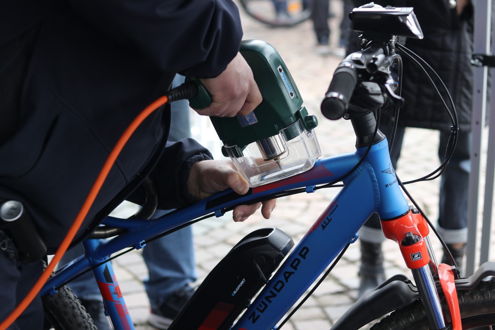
the blue jeans located at (161, 251)–the jacket sleeve located at (180, 166) distance: 0.70 metres
depth to the shoe located at (371, 267): 2.32 metres
distance from the black handlebar grip located at (339, 92) to the shoe located at (371, 267): 1.22 metres
the clear plastic tool housing located at (281, 163) depth value: 1.43 metres
nearer to lens (the black handlebar grip located at (339, 92) / the jacket sleeve located at (180, 166)): the black handlebar grip
the blue jeans located at (161, 251) vs the green power tool located at (267, 123) farther: the blue jeans
pixel (138, 269) range from camera: 2.58 metres
